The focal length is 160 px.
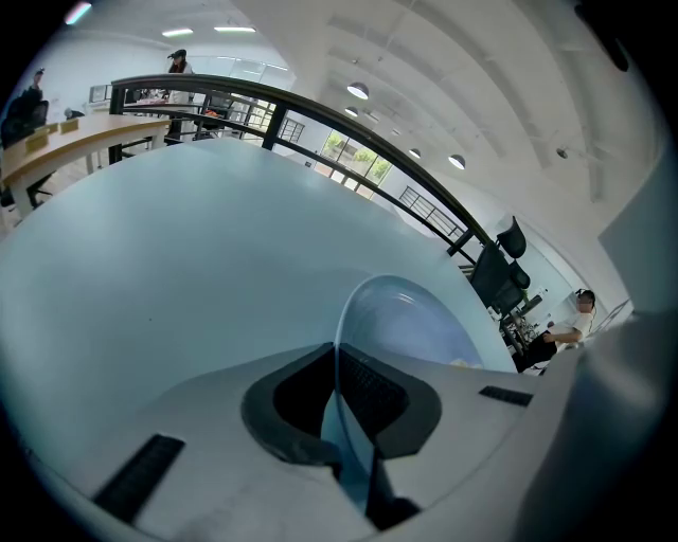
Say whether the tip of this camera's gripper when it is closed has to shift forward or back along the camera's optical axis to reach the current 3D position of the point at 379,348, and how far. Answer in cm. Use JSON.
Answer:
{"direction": "forward", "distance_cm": 3.4}

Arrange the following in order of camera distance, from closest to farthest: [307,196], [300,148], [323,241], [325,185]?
[323,241], [307,196], [325,185], [300,148]

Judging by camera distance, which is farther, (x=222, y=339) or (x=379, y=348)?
(x=379, y=348)

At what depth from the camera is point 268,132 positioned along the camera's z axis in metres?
0.617

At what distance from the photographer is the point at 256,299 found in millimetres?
121

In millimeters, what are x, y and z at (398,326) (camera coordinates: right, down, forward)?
(70, 72, 168)

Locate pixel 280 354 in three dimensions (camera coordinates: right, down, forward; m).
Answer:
(-0.045, 0.071, 0.109)

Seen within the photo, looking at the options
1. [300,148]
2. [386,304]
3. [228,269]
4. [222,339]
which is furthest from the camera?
[300,148]

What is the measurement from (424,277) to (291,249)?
0.992 ft

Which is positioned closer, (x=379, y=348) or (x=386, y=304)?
(x=379, y=348)

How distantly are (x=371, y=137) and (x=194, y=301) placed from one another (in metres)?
0.902

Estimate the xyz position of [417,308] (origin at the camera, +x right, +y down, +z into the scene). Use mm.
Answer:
(111, 62, 202)

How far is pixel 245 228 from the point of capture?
0.170 meters

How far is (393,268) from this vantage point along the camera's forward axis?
0.288 meters

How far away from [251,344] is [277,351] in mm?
22

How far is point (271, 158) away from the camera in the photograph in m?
0.457

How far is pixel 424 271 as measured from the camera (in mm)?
370

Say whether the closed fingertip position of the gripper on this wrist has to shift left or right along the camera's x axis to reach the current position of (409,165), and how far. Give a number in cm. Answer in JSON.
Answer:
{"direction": "right", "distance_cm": 37.6}

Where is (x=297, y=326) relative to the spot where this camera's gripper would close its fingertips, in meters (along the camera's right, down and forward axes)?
(-0.042, -0.002, 0.013)

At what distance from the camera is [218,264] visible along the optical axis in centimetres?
12.2

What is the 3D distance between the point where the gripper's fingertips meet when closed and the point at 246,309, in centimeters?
8.1

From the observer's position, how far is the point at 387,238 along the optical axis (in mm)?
397

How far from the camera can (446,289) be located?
0.374 m

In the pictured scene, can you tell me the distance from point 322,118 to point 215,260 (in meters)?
0.847

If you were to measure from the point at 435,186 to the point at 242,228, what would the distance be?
101.1 cm

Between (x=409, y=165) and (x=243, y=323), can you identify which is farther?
(x=409, y=165)

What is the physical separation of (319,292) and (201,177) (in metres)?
0.275
